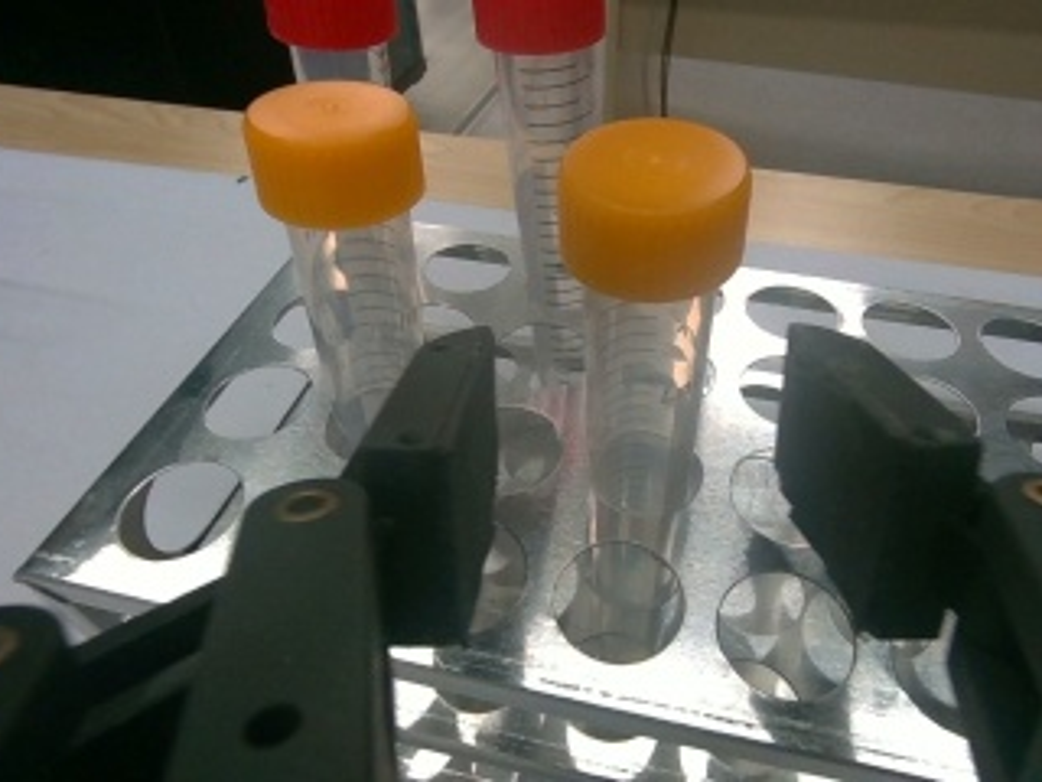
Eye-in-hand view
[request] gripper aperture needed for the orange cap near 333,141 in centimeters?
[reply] 2.0 cm.
